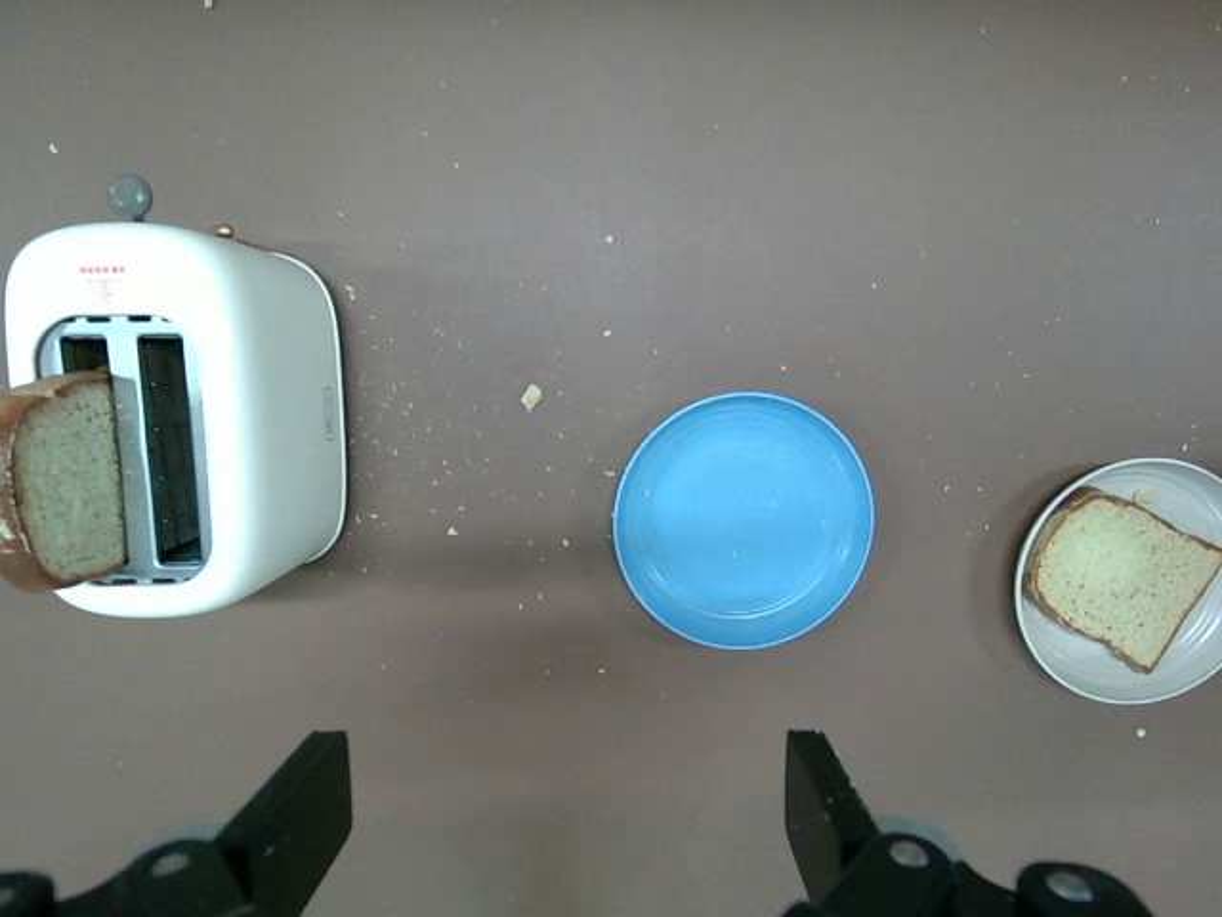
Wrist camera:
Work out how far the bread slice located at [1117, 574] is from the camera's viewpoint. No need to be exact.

About 58 cm.

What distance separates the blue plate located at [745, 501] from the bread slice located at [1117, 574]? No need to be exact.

About 30 cm.

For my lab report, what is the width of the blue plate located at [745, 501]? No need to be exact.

About 20 cm.

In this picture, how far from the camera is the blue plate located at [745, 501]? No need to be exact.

About 58 cm.

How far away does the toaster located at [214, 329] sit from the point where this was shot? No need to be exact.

About 40 cm.

